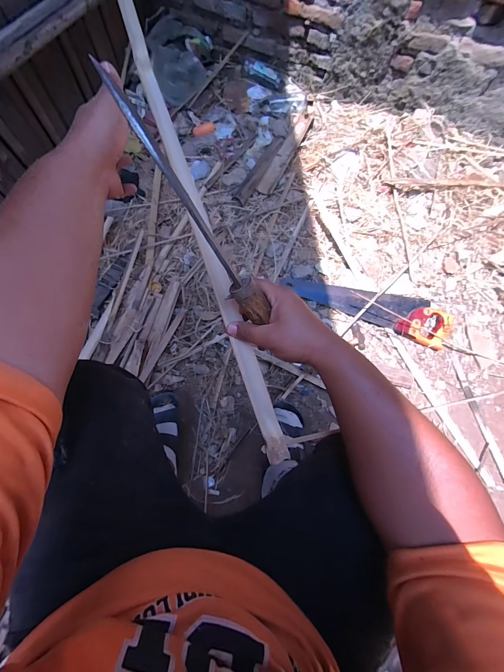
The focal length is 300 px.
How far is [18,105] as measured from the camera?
31.55 inches

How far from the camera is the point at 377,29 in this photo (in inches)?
37.09

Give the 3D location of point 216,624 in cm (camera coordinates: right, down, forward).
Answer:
(-3.1, 25.2, 25.9)

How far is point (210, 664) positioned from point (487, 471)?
0.835m

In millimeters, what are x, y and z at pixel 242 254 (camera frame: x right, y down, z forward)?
(-30, -248, 898)

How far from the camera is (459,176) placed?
1007 mm

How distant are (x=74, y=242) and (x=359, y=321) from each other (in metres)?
0.750

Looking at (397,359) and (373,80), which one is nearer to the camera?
(397,359)

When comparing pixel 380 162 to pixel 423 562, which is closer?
pixel 423 562

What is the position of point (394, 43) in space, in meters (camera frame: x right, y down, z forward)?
(0.464, -0.952, 0.964)

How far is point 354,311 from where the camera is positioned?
849 millimetres

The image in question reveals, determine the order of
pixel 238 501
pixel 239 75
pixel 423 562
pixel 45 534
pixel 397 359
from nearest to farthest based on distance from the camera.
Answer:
pixel 423 562 → pixel 45 534 → pixel 238 501 → pixel 397 359 → pixel 239 75

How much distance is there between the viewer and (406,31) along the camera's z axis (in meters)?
0.936

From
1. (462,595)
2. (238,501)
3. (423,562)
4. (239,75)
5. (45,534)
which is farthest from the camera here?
(239,75)

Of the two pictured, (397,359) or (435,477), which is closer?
(435,477)

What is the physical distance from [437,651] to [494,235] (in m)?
1.118

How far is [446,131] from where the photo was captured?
109.2 centimetres

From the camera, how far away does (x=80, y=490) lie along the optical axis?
0.359 m

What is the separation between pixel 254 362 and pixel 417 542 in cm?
23.7

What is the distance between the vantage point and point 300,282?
2.852 ft

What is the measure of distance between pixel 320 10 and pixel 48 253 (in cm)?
126.8

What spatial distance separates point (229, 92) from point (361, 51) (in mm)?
467

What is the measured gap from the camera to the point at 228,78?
3.734 feet
